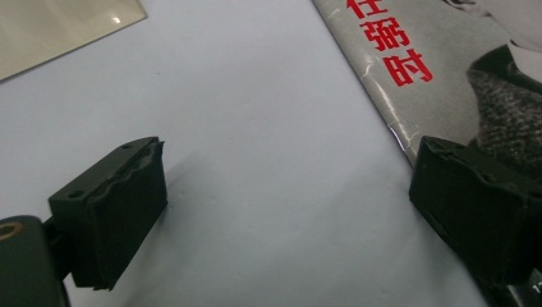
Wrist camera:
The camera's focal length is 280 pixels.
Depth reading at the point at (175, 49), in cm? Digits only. 12.5
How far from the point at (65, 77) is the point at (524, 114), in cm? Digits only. 19.2
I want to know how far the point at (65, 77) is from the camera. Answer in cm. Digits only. 11.9
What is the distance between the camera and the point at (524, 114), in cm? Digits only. 11.1
